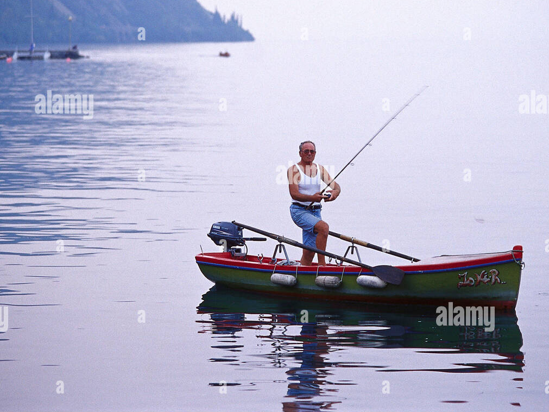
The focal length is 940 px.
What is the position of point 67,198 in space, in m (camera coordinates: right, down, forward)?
(-5.86, -0.22, 26.80)

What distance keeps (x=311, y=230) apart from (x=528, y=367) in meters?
4.87

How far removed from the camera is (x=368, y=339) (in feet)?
45.9

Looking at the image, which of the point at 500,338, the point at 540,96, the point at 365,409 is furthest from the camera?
the point at 540,96

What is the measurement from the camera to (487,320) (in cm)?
1485

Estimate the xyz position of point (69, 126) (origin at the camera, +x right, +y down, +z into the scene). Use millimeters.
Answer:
(-10993, -4275, 50928)

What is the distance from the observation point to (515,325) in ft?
48.2

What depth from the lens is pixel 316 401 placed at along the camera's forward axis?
37.1 feet

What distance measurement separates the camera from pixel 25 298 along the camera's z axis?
1628 cm

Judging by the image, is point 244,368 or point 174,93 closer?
point 244,368

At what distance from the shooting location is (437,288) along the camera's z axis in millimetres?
15047

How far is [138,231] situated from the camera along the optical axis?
22.3 metres

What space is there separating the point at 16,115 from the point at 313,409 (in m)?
46.9

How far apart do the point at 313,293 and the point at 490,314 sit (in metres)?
2.98

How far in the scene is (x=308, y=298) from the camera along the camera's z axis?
1609 cm

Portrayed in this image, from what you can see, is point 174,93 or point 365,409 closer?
point 365,409

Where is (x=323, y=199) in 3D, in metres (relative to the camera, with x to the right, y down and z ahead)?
(0.83, -0.12, 16.03)

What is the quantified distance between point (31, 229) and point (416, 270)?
10768 millimetres

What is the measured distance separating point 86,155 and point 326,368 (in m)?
26.0

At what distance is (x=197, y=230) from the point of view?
73.7 ft

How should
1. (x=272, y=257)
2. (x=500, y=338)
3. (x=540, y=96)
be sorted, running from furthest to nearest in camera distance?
(x=540, y=96)
(x=272, y=257)
(x=500, y=338)

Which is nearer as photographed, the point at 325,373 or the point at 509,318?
the point at 325,373

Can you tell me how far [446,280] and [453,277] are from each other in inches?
6.0
